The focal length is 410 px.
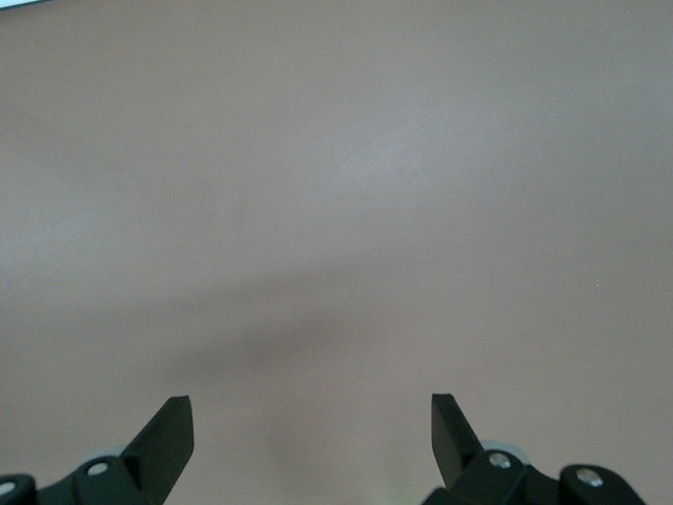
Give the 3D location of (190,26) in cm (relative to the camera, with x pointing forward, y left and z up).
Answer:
(60.3, 22.2, 34.0)

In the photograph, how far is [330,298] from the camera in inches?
25.58

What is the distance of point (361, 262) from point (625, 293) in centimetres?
42.1

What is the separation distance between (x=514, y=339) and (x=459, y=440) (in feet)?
1.95

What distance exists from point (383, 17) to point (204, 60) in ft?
0.90

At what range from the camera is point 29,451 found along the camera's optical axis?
2.264ft

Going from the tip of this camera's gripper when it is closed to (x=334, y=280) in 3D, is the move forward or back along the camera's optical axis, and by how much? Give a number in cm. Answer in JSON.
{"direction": "forward", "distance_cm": 48.2}

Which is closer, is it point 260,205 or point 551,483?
point 551,483

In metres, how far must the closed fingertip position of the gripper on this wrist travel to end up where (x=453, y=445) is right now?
0.06

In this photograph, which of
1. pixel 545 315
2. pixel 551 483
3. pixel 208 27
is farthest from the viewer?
pixel 545 315

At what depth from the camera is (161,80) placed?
614 mm

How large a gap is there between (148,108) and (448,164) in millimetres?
467

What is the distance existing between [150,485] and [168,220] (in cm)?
57.2

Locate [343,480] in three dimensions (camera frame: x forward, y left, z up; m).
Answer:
(0.689, -0.007, -0.385)

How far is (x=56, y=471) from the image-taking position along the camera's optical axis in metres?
0.69

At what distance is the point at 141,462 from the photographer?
11.6 centimetres

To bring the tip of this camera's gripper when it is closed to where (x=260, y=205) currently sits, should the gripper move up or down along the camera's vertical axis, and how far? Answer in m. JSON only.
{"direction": "up", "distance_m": 0.136}

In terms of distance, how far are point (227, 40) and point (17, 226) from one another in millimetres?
448

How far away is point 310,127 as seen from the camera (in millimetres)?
622

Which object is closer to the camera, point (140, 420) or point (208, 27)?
point (208, 27)

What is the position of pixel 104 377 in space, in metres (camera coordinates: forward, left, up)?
(0.673, 0.391, -0.205)

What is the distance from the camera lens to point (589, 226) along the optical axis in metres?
0.63

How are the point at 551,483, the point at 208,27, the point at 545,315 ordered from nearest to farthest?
the point at 551,483
the point at 208,27
the point at 545,315

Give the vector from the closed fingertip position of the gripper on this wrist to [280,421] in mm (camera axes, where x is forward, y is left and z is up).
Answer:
(513, 88, -219)

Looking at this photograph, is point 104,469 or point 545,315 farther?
point 545,315

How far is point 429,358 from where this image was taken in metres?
0.66

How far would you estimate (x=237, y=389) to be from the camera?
26.43 inches
